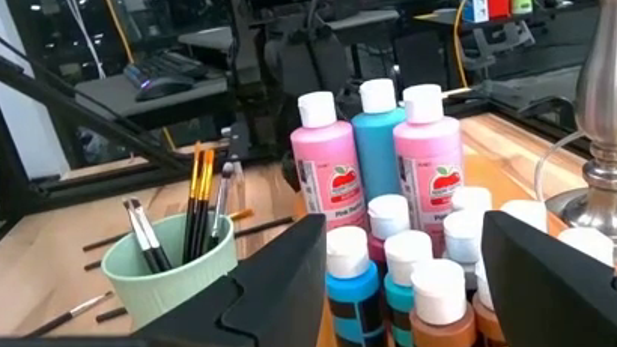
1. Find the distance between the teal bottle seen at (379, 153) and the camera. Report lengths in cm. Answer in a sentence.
The z-distance from the camera to the teal bottle seen at (379, 153) is 37.9 cm.
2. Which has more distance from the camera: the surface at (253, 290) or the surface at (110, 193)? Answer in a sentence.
Of the surface at (110, 193) and the surface at (253, 290), the one farther from the camera is the surface at (110, 193).
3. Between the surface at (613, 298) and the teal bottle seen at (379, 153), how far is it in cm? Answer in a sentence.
The actual distance between the teal bottle seen at (379, 153) and the surface at (613, 298) is close to 31.9 cm.
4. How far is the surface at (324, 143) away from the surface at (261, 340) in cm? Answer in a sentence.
The 3D distance between the surface at (324, 143) and the surface at (261, 340) comes to 30.6 cm.
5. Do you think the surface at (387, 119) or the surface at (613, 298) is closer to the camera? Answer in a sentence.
In this photo, of the surface at (387, 119) and the surface at (613, 298), the one closer to the camera is the surface at (613, 298).
